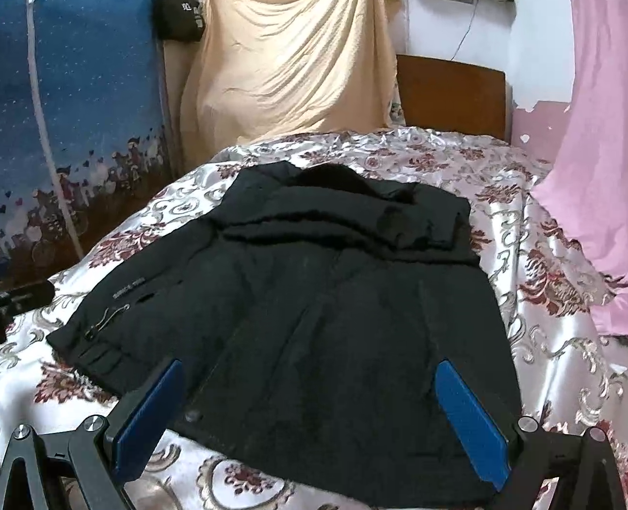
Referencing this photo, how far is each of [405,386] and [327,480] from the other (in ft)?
0.357

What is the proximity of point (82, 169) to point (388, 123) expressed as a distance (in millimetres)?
1591

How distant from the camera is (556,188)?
65.8cm

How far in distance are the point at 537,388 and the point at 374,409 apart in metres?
0.181

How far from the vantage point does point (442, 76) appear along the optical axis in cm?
146.4

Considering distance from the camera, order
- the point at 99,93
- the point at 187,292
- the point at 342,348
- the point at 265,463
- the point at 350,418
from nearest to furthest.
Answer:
the point at 265,463
the point at 350,418
the point at 342,348
the point at 187,292
the point at 99,93

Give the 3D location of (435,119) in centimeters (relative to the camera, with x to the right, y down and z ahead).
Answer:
(73.9, -84.0, 158.8)

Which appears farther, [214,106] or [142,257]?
[214,106]

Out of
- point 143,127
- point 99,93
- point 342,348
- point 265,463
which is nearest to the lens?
point 265,463

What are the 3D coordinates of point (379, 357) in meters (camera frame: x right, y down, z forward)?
(0.062, 0.095, 0.264)

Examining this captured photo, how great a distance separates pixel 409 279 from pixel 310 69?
1.411 metres

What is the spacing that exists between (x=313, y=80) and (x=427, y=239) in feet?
4.189

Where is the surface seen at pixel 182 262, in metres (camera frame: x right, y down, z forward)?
(-0.203, 0.009, 0.432)

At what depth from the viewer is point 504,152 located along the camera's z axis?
1.121m

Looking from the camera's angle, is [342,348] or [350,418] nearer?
[350,418]

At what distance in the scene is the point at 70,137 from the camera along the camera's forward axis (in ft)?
2.397

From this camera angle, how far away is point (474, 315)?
0.307 m

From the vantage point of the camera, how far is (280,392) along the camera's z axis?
0.753 feet

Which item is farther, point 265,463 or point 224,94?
point 224,94

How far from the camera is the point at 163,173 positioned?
4.265 feet

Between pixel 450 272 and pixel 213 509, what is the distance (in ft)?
1.312

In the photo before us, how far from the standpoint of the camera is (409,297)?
1.131 feet

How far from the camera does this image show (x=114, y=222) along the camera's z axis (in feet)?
3.346
